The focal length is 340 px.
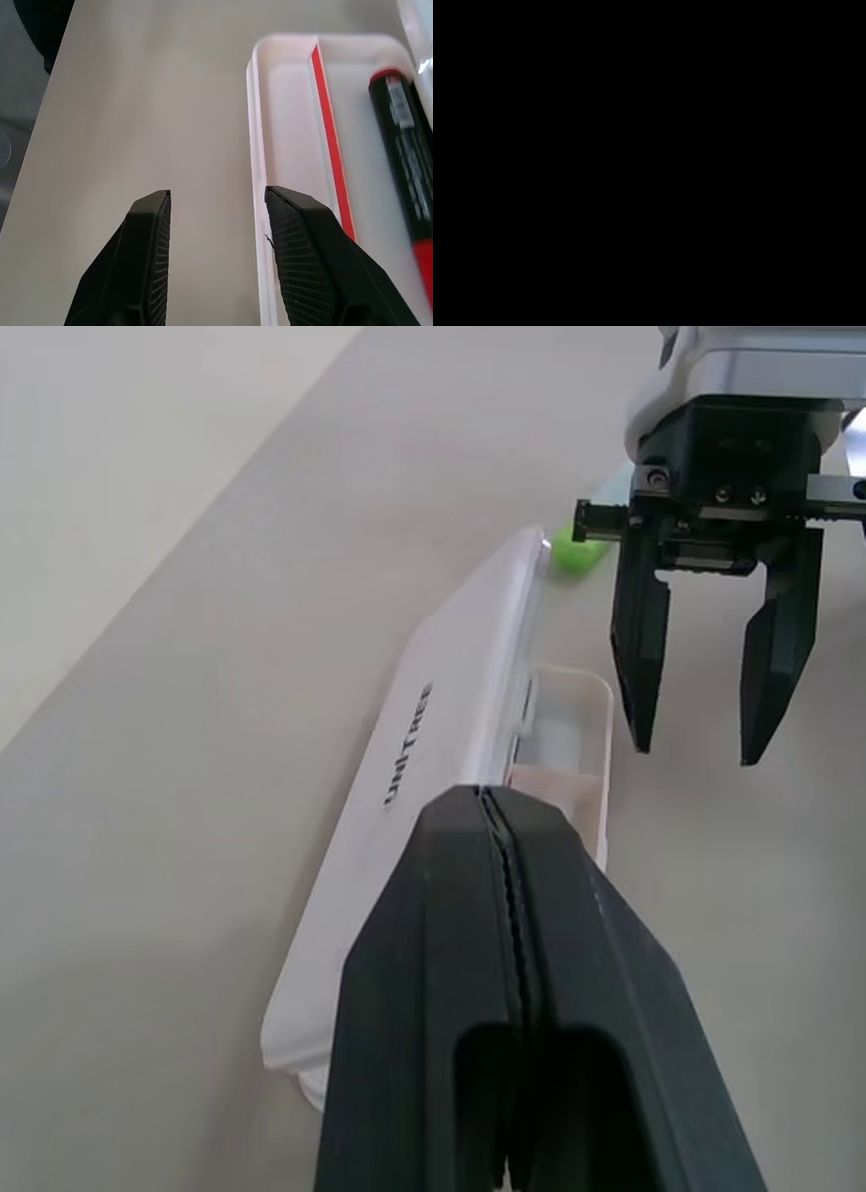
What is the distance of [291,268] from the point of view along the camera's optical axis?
80 mm

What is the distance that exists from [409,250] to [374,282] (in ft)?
0.48

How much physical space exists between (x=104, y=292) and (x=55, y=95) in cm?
19.3

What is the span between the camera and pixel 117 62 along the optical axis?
233 mm

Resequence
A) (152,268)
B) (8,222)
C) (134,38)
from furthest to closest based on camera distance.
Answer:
(134,38) > (8,222) > (152,268)

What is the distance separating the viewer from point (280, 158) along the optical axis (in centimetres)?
19.6

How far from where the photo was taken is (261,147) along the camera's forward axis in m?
0.19

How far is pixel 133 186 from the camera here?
192 mm

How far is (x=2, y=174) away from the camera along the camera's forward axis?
1.152 ft

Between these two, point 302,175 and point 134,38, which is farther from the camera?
point 134,38

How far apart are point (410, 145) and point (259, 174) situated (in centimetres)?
8.6

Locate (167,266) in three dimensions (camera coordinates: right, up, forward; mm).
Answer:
(-12, -25, 81)

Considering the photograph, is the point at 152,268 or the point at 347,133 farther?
the point at 347,133

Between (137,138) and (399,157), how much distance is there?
0.495ft

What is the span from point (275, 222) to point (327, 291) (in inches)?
1.27

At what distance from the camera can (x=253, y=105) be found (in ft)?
0.68

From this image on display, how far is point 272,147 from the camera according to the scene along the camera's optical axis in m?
0.20

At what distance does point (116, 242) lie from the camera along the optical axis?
7.1 centimetres

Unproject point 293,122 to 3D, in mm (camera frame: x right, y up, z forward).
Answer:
(46, 24, 208)

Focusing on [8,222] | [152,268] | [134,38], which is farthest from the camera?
[134,38]

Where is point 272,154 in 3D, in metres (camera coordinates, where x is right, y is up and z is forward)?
(0.032, 0.005, 0.196)

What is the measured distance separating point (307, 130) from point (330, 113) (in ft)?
0.05

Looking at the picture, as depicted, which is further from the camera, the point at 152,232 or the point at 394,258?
the point at 394,258
